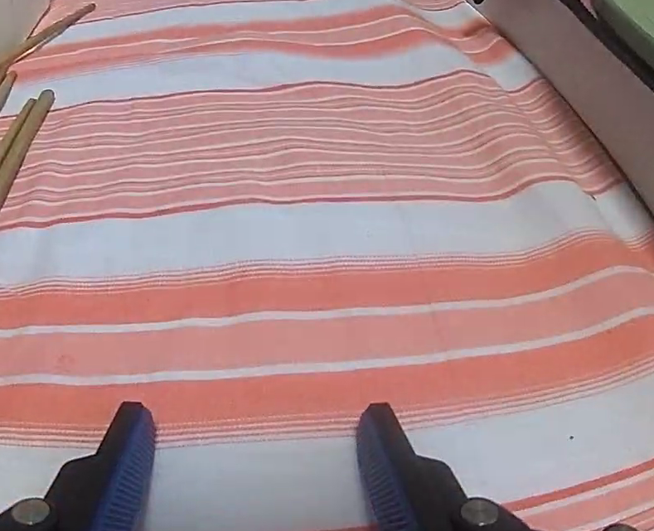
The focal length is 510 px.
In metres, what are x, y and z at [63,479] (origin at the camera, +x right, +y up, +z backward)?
(-0.049, -0.041, -0.082)

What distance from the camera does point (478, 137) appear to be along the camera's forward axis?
207 mm

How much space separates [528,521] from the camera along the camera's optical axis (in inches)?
4.30

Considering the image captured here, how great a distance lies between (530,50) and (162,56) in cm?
19.7

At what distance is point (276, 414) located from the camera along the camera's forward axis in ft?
0.41

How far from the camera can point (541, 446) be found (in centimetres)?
12.3

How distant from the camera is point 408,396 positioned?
0.433 feet

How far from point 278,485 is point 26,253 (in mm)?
113

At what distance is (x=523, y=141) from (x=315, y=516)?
6.64 inches

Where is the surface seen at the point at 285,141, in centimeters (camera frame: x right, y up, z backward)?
(-1.6, 4.9, -19.8)

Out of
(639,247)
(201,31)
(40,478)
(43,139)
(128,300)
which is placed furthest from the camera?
(201,31)

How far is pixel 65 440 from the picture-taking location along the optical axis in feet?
0.37

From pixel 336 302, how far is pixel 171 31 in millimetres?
205

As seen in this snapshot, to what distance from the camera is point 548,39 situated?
22.5cm

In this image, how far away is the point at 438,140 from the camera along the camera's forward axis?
20.5 centimetres

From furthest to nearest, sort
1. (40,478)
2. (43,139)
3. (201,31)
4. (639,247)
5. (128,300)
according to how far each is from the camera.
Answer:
(201,31) > (43,139) > (639,247) > (128,300) > (40,478)

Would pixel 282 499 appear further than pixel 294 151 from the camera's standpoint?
No

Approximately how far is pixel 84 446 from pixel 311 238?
94 mm

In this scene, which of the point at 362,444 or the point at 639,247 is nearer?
the point at 362,444

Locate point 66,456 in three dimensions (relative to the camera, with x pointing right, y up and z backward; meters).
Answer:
(-0.064, -0.048, -0.109)

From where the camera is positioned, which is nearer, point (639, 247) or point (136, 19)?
point (639, 247)

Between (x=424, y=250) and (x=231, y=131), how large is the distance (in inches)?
3.66

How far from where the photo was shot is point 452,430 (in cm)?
12.6
